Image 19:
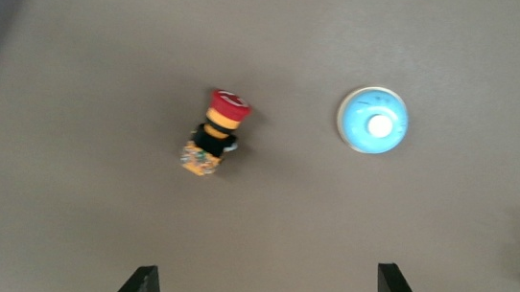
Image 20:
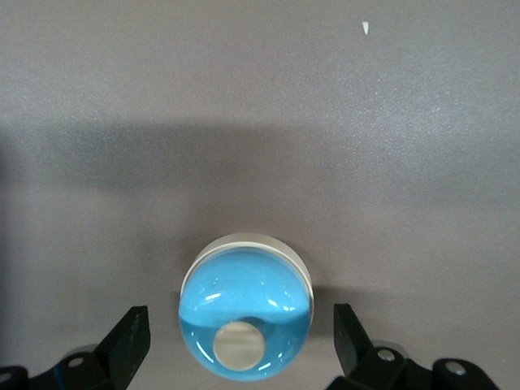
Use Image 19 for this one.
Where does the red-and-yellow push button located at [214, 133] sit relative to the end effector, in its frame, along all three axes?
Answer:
left: 5.7 centimetres / up: 4.2 centimetres / forward: 17.7 centimetres
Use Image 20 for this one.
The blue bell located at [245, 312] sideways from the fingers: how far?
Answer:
right: 0.4 centimetres
